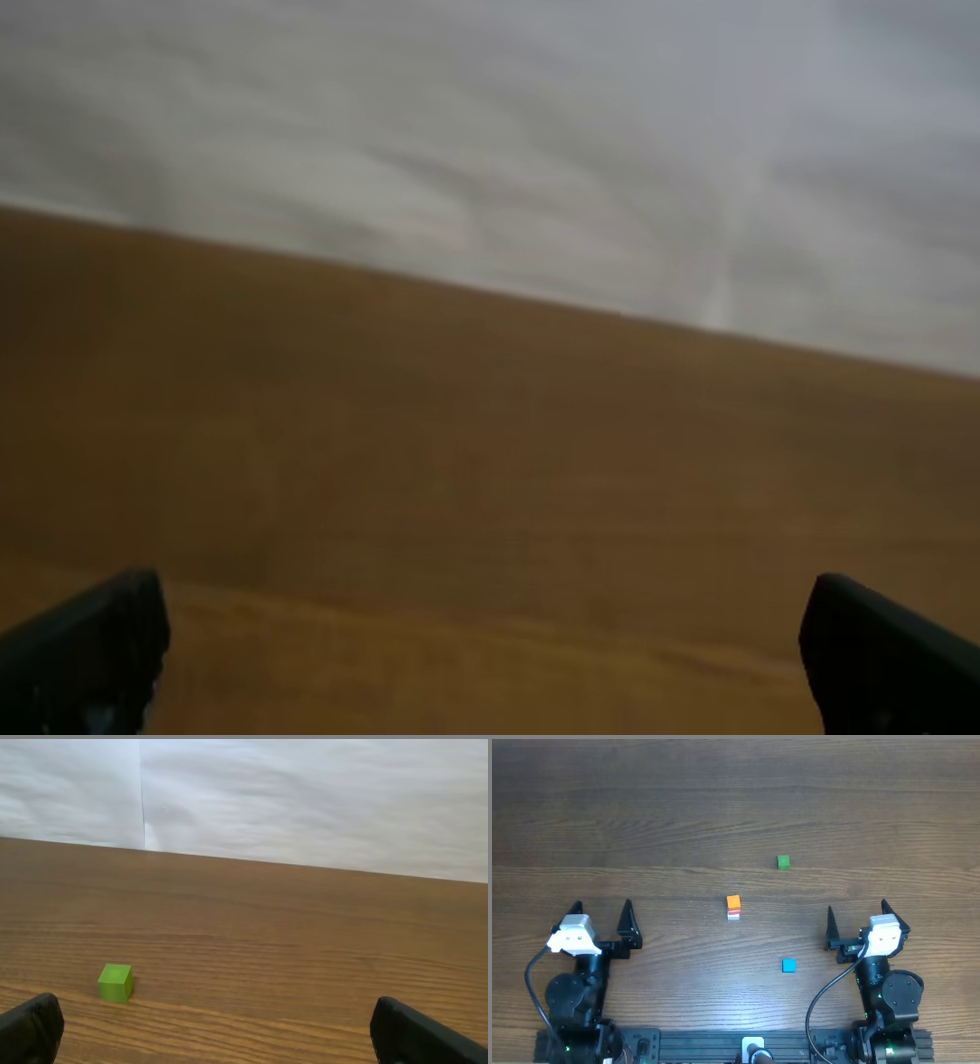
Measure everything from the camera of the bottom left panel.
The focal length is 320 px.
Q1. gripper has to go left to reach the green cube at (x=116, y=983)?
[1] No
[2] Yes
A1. 2

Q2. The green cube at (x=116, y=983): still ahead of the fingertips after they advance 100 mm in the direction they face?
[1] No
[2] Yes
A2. 2

